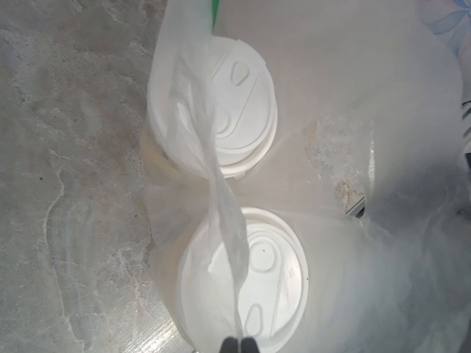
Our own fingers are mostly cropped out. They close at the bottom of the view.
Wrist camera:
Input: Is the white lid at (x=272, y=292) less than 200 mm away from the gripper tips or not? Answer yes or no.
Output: yes
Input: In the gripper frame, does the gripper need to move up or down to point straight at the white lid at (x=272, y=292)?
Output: down
